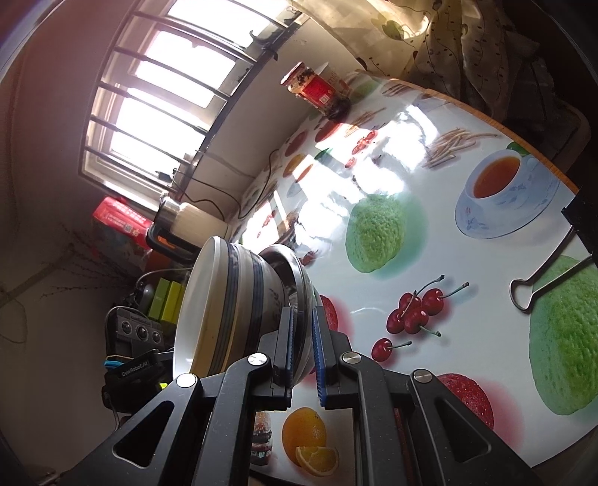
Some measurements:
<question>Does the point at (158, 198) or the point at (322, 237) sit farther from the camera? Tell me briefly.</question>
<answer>That would be the point at (158, 198).</answer>
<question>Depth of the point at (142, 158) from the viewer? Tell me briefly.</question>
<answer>Maybe 27.5 inches.</answer>
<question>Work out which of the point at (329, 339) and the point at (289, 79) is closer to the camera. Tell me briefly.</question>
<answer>The point at (329, 339) is the nearer one.</answer>
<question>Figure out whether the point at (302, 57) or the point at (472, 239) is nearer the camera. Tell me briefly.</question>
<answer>The point at (472, 239), I think.</answer>
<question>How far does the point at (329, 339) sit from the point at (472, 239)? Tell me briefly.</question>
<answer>They're about 4.8 inches apart.</answer>
